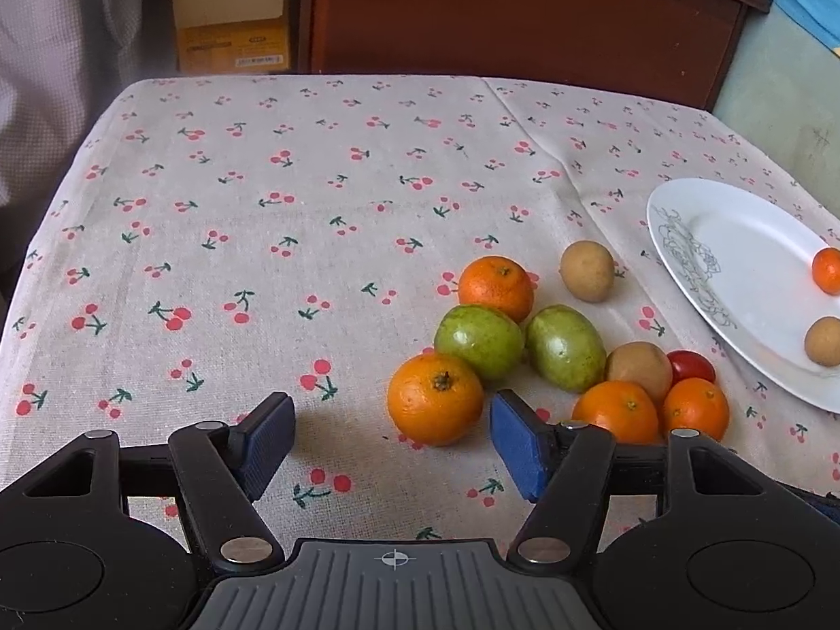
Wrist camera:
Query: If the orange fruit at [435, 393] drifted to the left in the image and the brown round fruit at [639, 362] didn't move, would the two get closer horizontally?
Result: No.
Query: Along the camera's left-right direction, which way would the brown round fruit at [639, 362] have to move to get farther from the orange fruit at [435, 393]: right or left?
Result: Right.
